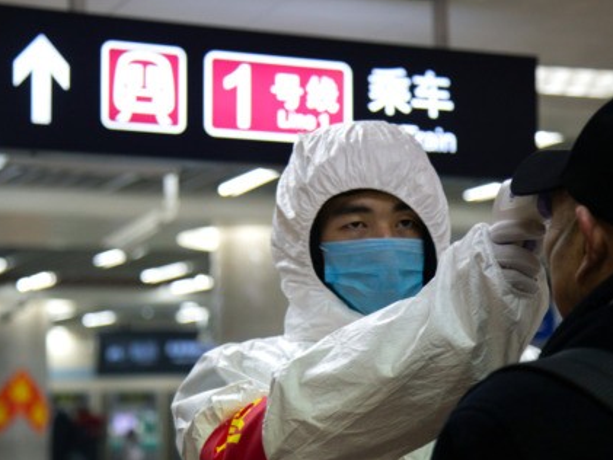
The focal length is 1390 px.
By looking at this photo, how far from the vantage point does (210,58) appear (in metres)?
5.47

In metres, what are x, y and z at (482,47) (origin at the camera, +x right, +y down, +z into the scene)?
(0.99, -1.02, 7.81)

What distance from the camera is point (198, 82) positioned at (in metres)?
5.42

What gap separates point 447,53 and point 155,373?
21.3m

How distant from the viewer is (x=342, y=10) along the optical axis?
23.0 feet

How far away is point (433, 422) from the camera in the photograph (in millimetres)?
1922

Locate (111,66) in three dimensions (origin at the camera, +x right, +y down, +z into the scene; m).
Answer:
(-0.74, -0.62, 5.27)

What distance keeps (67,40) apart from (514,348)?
3.64m

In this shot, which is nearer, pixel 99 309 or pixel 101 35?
pixel 101 35

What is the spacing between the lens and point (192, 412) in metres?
2.43

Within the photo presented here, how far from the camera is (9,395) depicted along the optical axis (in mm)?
25575

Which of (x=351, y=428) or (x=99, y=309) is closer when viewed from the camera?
(x=351, y=428)

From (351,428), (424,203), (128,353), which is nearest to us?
(351,428)

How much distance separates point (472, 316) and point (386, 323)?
0.12m

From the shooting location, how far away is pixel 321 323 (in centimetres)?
260

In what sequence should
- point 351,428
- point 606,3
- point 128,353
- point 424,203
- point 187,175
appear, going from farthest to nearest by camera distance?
1. point 128,353
2. point 187,175
3. point 606,3
4. point 424,203
5. point 351,428

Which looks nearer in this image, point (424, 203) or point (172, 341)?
point (424, 203)

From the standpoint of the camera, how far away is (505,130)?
590 centimetres

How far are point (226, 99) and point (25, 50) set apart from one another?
0.81 meters

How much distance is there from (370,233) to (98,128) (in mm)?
2682

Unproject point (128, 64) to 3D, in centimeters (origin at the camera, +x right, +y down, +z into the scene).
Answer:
(-67, -63, 528)

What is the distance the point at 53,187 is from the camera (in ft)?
48.0

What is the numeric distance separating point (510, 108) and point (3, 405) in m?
20.8
